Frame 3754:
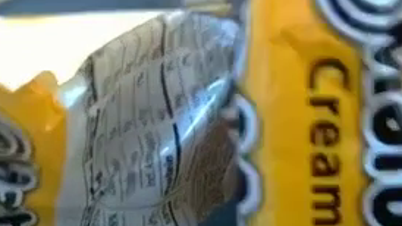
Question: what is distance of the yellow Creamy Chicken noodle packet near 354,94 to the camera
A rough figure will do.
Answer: 6 cm

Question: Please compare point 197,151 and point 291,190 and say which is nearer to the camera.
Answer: Point 291,190

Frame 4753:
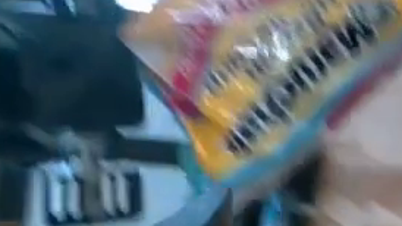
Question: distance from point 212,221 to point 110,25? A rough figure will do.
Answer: 22 cm

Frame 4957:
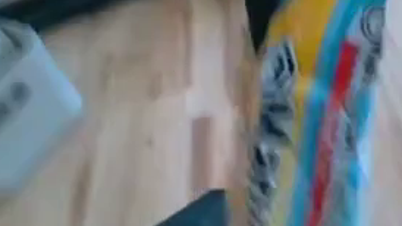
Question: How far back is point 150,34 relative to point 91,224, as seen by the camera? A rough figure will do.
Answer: 14 cm

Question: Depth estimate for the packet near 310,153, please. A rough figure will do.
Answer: 14 cm

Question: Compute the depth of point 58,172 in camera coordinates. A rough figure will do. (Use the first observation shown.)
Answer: 10 cm

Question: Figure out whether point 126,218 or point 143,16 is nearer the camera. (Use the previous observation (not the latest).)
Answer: Point 143,16

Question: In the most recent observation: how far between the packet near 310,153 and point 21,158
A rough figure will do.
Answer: 35 cm

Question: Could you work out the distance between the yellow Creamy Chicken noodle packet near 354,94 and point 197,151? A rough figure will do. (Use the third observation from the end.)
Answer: 5 cm

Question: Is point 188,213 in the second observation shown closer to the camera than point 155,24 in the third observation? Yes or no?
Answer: Yes

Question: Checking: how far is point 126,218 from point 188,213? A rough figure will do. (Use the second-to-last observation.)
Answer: 21 cm

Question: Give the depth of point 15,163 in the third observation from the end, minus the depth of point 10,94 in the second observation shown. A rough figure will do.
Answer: -21 cm

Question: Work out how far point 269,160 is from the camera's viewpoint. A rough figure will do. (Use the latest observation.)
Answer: 15 cm

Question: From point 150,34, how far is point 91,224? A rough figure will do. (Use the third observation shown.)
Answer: 22 cm

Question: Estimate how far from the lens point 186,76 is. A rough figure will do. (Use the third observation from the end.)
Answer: 10 cm

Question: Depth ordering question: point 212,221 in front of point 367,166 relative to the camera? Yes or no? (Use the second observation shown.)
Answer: Yes

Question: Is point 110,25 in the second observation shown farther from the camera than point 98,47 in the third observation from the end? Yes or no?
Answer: Yes

